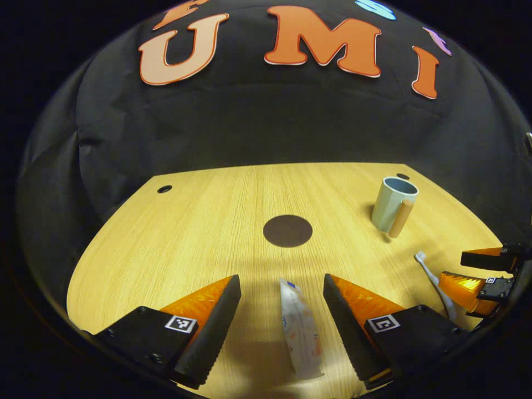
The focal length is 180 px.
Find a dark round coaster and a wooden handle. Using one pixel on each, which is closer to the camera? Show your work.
Dark round coaster: at (287, 228), depth ≈ 33.3 cm
Wooden handle: at (405, 208), depth ≈ 23.2 cm
Comparison: 23.2 < 33.3
Closer: wooden handle
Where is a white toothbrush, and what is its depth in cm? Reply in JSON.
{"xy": [420, 256], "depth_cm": 23.5}
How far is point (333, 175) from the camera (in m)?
0.534
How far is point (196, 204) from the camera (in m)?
0.411
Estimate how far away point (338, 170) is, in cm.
57.4
